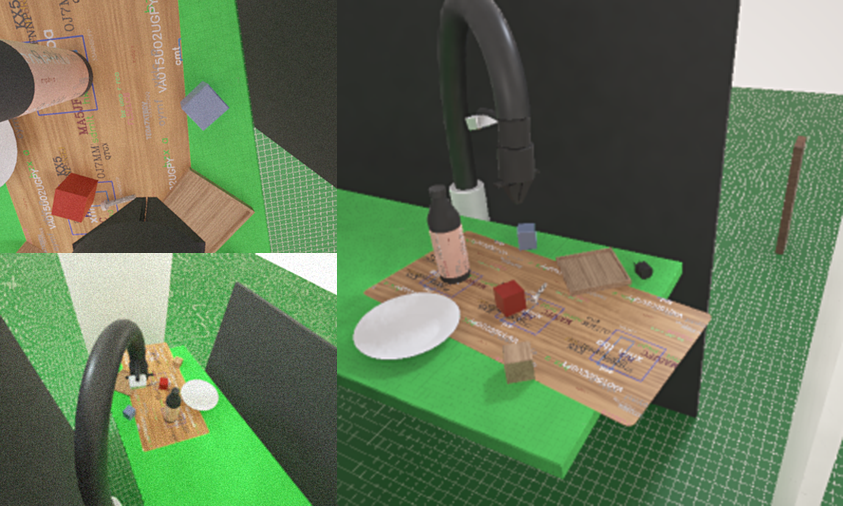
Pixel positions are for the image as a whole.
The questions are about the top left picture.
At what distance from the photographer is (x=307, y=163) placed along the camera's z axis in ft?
2.042

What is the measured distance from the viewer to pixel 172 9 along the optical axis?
23.6cm

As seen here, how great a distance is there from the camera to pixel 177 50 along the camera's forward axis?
0.817ft

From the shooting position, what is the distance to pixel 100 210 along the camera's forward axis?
320 mm

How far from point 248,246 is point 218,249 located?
0.159 feet

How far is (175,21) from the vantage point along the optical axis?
0.240 meters

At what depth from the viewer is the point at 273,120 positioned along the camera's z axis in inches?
31.13

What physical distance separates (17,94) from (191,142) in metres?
0.205

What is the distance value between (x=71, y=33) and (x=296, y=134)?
0.676 metres

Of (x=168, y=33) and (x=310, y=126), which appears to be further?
(x=310, y=126)

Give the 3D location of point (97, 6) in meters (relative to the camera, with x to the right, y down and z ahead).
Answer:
(-0.085, -0.143, 0.237)

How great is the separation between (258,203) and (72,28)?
0.355m

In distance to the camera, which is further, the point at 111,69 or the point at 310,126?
the point at 310,126

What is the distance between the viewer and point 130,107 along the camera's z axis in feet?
0.890

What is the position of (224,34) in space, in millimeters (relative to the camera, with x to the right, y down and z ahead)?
(68, -112, 243)

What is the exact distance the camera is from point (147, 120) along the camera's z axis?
276mm

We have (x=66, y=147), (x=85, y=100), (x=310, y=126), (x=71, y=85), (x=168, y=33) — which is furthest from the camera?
(x=310, y=126)
